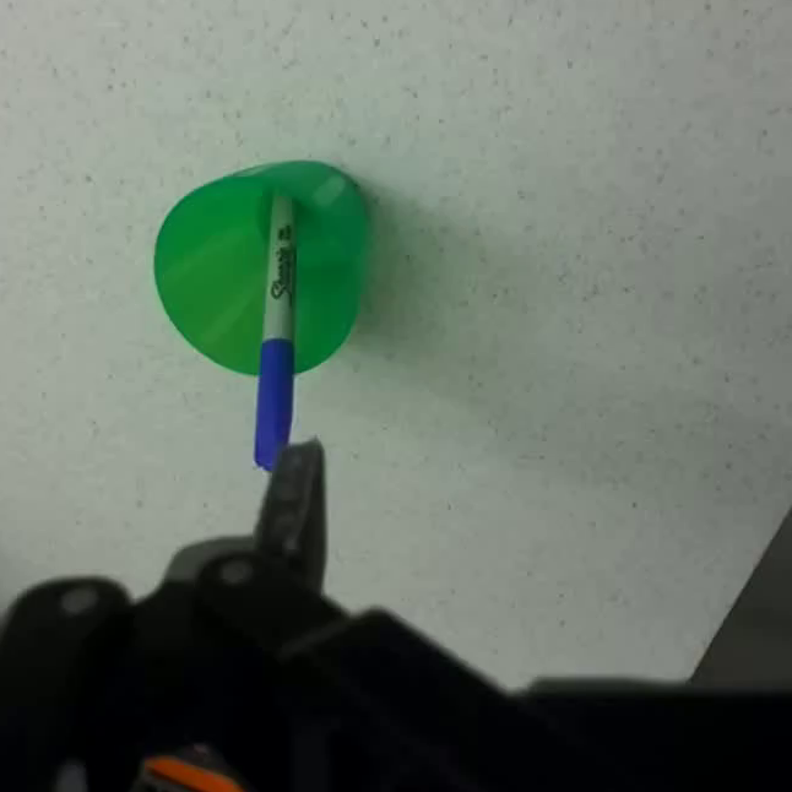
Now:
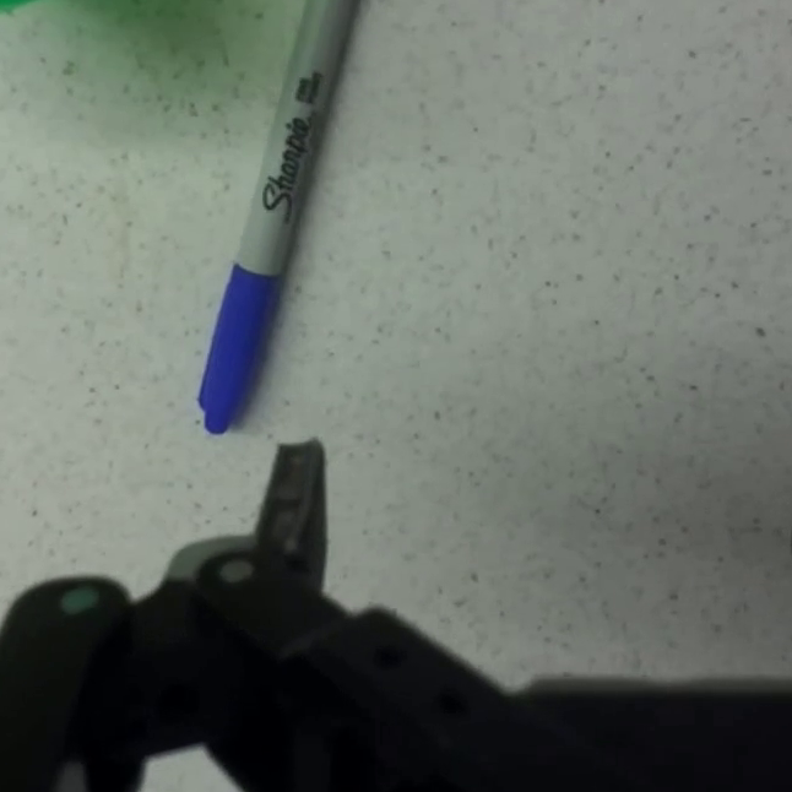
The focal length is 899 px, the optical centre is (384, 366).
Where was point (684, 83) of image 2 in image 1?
[615, 380]
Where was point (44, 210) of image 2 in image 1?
hidden
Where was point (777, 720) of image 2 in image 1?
on the gripper
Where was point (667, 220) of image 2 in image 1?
[594, 441]
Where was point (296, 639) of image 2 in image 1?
on the gripper
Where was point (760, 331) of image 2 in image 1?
[634, 505]
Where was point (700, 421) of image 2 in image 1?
[594, 541]
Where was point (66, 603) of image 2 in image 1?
on the gripper
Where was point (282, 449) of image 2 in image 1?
on the gripper
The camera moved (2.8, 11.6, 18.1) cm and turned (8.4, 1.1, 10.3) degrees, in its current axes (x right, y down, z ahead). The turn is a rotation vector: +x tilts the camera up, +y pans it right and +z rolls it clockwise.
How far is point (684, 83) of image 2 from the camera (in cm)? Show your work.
Match in image 1: (615, 380)
Lens distortion: small
Without the rotation = (615, 380) rotated by (-8.4, -1.1, -10.3) degrees = (610, 471)
Parallax in y = 471 - 83 = 388 px
Pixels from centre = 471 - 366 = 105 px
Depth = (focal length * move down - pixels from centre * move ahead) / parallax = (899 * 11.6 - 105 * 18.1) / 388 = (10428.4 - 1900.5) / 388 = 8527.9 / 388 = 22.0 cm
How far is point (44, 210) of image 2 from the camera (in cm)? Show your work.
Match in image 1: hidden, so can't triangulate
Depth by eye ≈ 25.2 cm
